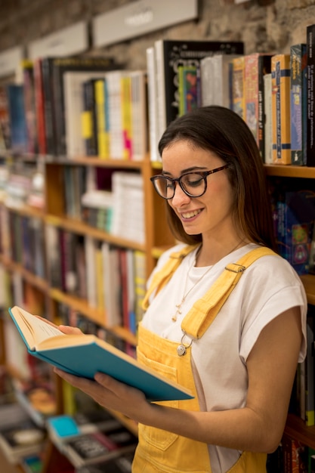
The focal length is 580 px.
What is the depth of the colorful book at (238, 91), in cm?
157.6
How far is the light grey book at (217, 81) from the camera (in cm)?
162.3
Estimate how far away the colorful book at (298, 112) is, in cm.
137.8
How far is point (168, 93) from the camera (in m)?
1.744
